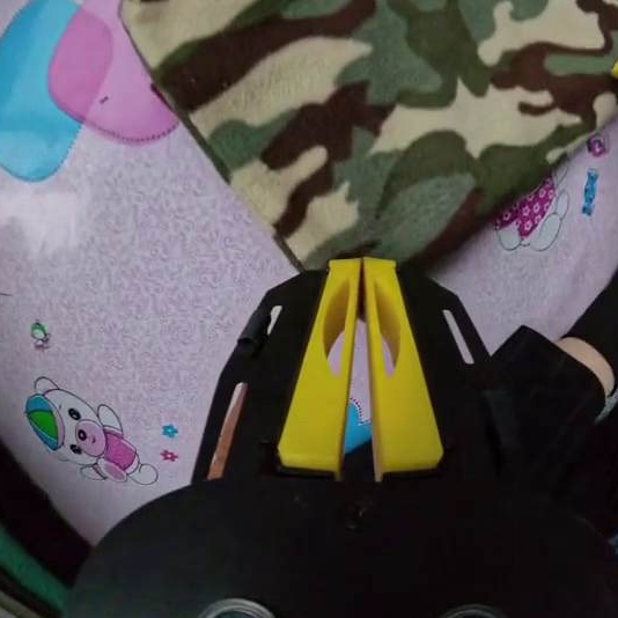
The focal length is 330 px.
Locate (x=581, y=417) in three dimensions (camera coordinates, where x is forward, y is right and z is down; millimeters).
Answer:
(203, 220, 99)

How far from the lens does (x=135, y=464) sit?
0.956 feet

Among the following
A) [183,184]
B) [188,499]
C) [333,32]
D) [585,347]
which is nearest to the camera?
[188,499]

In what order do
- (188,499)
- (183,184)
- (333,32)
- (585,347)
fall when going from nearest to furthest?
(188,499) < (333,32) < (183,184) < (585,347)

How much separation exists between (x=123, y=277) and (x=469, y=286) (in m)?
0.272

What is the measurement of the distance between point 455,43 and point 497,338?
0.821 feet

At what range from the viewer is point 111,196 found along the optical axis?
0.198m

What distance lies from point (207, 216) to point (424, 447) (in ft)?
0.641

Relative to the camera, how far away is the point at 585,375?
0.217m

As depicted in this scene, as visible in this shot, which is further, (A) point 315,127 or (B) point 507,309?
(B) point 507,309

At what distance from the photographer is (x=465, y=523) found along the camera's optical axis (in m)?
0.047

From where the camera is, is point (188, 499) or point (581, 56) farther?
point (581, 56)

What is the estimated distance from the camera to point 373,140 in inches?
6.80

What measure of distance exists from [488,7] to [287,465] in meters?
0.280

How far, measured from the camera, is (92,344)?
237 mm

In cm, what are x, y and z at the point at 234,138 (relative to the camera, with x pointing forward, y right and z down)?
(16.4, -4.4, -9.3)

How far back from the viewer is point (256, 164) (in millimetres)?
172

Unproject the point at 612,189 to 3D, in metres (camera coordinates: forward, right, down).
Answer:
(0.230, 0.318, -0.117)

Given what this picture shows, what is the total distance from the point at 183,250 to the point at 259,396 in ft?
0.554

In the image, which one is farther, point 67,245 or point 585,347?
point 585,347

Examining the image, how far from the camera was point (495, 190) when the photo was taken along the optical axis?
7.43 inches

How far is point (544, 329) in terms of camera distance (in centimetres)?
27.7

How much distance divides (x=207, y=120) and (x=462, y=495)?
193mm
